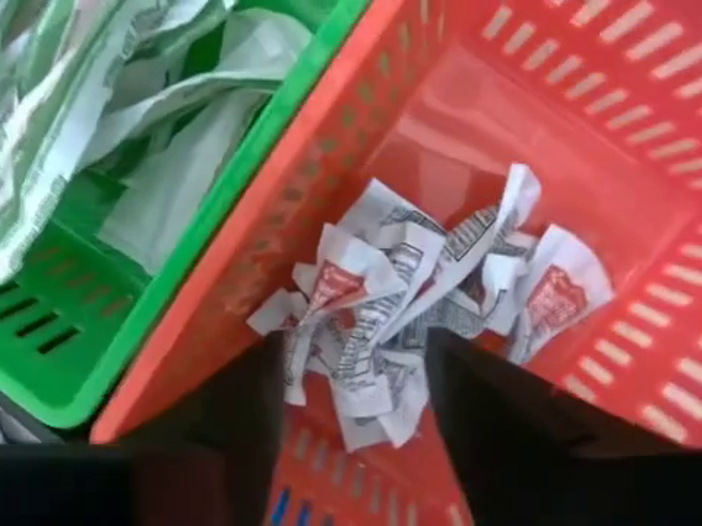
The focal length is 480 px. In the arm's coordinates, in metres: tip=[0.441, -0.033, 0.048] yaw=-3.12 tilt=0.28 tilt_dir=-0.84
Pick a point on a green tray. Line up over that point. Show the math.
Green tray: at (16, 292)
Spot straight below the gripper: (362, 321)
Gap right in the image ≈ -0.093 m
Gap up in the image ≈ 0.008 m
Image right, in the arm's axes = (cos(yaw), sin(yaw)) = (cos(-3.12), sin(-3.12)) = (-1.000, -0.022)
Image up, in the arm's axes = (-sin(yaw), cos(yaw)) = (0.022, -1.000)
Move = gap right × image right + gap up × image up = -0.093 × (-1.000, -0.022) + 0.008 × (0.022, -1.000) = (0.093, -0.006) m
New position = tip + move = (0.441, -0.033) + (0.093, -0.006) = (0.534, -0.039) m
Length of the move = √(0.093² + (-0.006)²) = 0.093 m
Lined up before the move (within 0.02 m)? 0.093 ≥ 0.02, so no
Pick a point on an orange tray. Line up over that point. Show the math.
Orange tray: at (658, 174)
Spot straight below the gripper: (362, 321)
Gap right in the image ≈ 0.081 m
Gap up in the image ≈ 0.040 m
Image right, in the arm's axes = (cos(yaw), sin(yaw)) = (cos(-3.12), sin(-3.12)) = (-1.000, -0.022)
Image up, in the arm's axes = (-sin(yaw), cos(yaw)) = (0.022, -1.000)
Move = gap right × image right + gap up × image up = 0.081 × (-1.000, -0.022) + 0.040 × (0.022, -1.000) = (-0.080, -0.042) m
New position = tip + move = (0.441, -0.033) + (-0.080, -0.042) = (0.361, -0.075) m
Length of the move = √((-0.080)² + (-0.042)²) = 0.090 m
Lined up before the move (within 0.02 m)? 0.090 ≥ 0.02, so no
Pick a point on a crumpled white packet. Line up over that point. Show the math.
Crumpled white packet: at (350, 358)
Spot straight below the gripper: (362, 321)
Gap right in the image ≈ -0.003 m
Gap up in the image ≈ -0.011 m
Image right, in the arm's axes = (cos(yaw), sin(yaw)) = (cos(-3.12), sin(-3.12)) = (-1.000, -0.022)
Image up, in the arm's axes = (-sin(yaw), cos(yaw)) = (0.022, -1.000)
Move = gap right × image right + gap up × image up = -0.003 × (-1.000, -0.022) + (-0.011) × (0.022, -1.000) = (0.003, 0.011) m
New position = tip + move = (0.441, -0.033) + (0.003, 0.011) = (0.444, -0.022) m
Length of the move = √(0.003² + 0.011²) = 0.011 m
Lined up before the move (within 0.02 m)? 0.011 < 0.02, so yes
